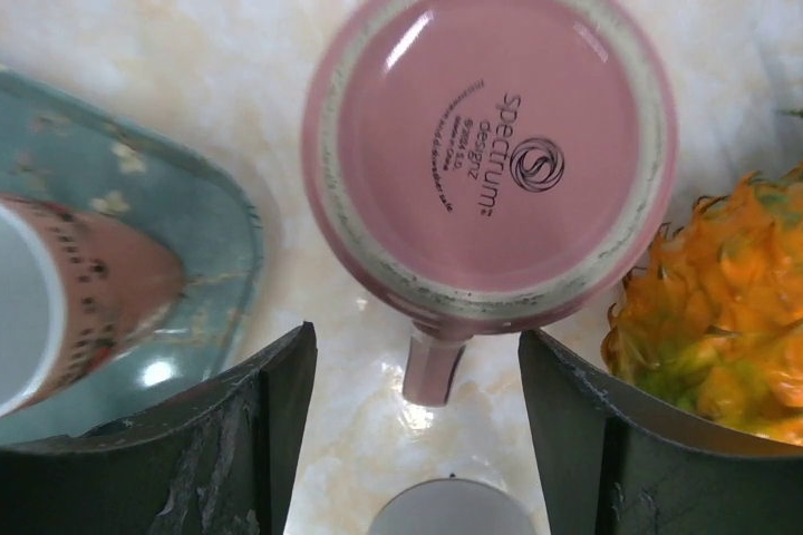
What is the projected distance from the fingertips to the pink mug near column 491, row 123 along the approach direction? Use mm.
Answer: 11 mm
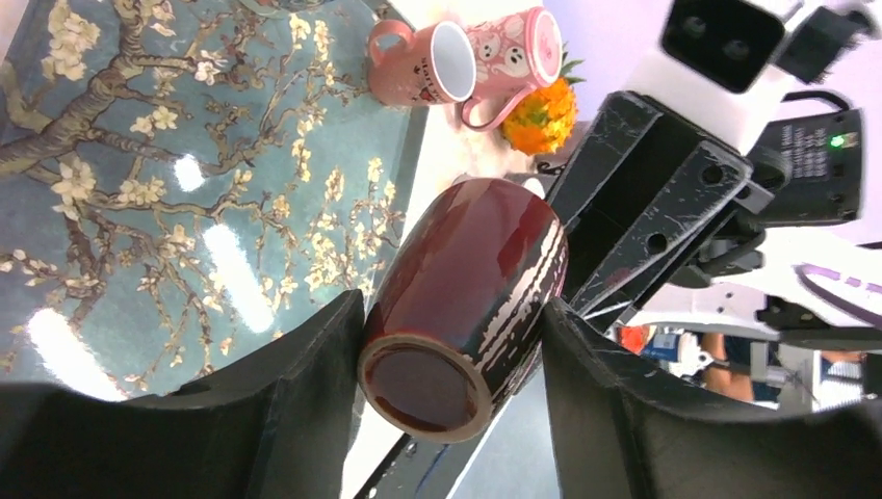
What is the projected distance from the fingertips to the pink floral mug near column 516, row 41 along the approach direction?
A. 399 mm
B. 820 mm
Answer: A
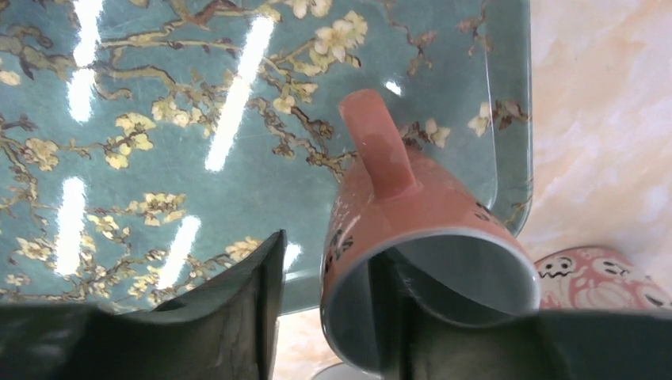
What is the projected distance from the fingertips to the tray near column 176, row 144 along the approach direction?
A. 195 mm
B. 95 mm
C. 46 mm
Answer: C
